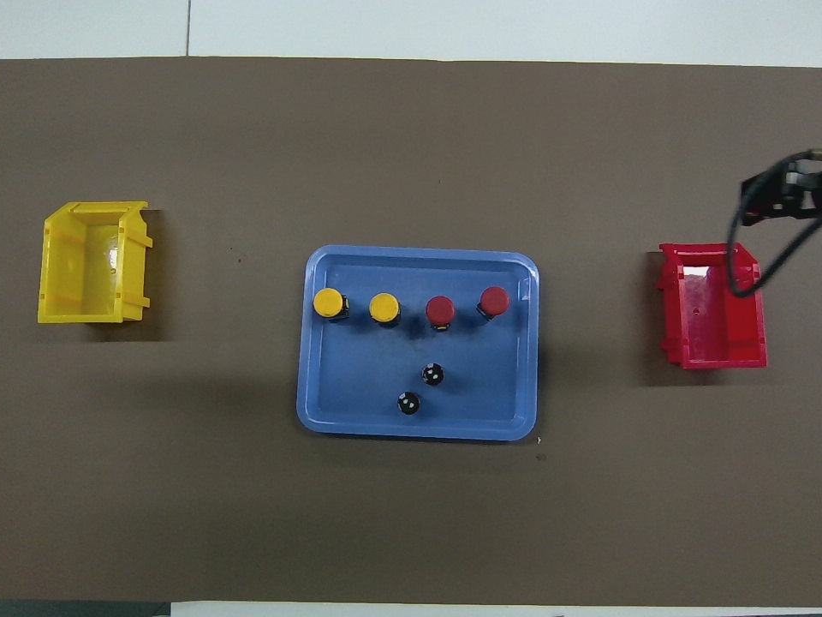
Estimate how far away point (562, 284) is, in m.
0.861
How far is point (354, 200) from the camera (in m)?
0.879
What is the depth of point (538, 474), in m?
0.834
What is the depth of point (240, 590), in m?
0.814
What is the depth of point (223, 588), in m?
0.813
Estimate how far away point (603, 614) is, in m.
0.811
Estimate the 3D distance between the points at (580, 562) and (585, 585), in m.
0.032
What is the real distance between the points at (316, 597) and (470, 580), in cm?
21.5
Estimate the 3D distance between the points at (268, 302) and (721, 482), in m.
0.697
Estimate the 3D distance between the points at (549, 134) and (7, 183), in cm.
82.0
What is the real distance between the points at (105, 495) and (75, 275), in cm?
31.5
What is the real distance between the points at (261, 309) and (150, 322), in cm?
16.0
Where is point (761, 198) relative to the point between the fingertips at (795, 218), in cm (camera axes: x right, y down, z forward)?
-7.3, -0.5, -7.5
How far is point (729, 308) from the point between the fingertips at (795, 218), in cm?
32.5
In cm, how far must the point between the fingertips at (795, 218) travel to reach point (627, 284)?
33.0
